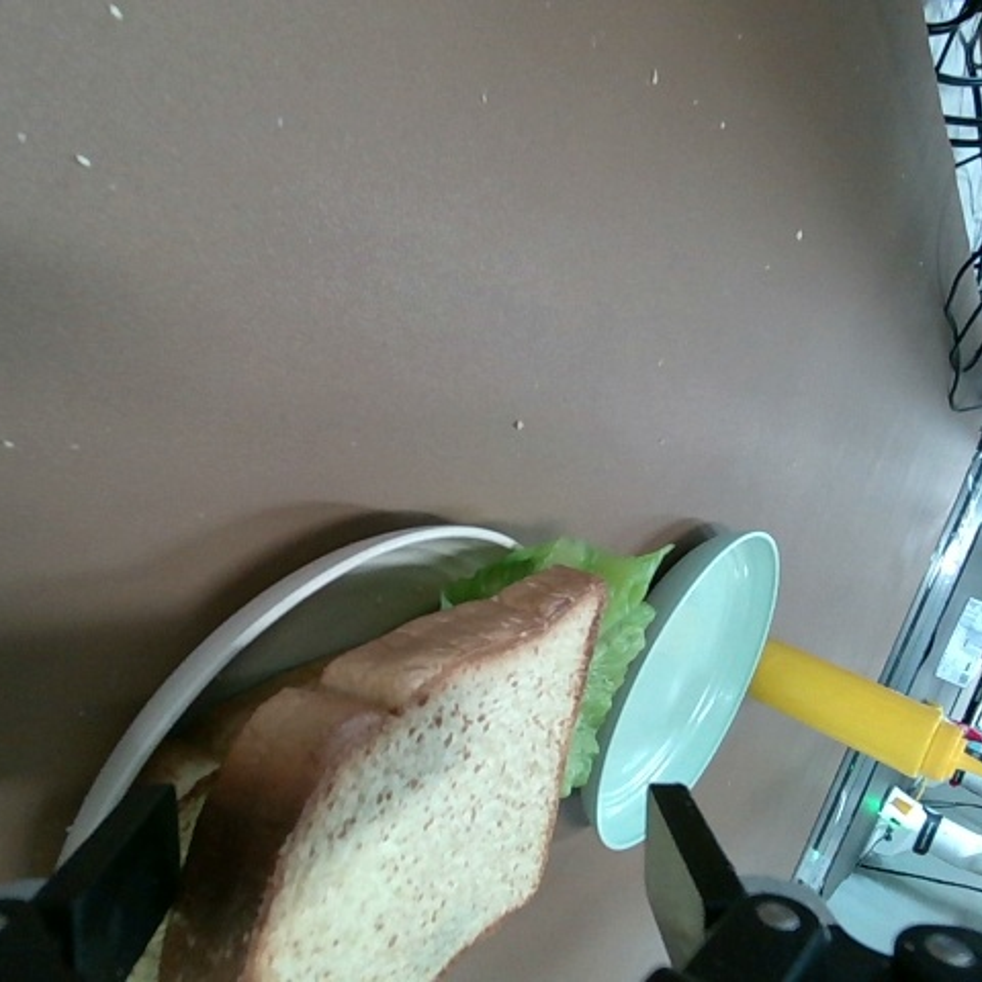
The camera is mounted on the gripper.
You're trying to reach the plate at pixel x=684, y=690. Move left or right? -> Right.
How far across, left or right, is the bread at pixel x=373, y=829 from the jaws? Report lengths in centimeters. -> Left: 0.9 cm.
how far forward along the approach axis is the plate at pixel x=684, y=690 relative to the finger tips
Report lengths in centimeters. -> 35.1 cm.
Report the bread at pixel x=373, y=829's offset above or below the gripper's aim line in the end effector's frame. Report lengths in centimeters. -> Down: 0.9 cm.
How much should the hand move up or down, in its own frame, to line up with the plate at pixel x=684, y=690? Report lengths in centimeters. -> Down: 9.4 cm.
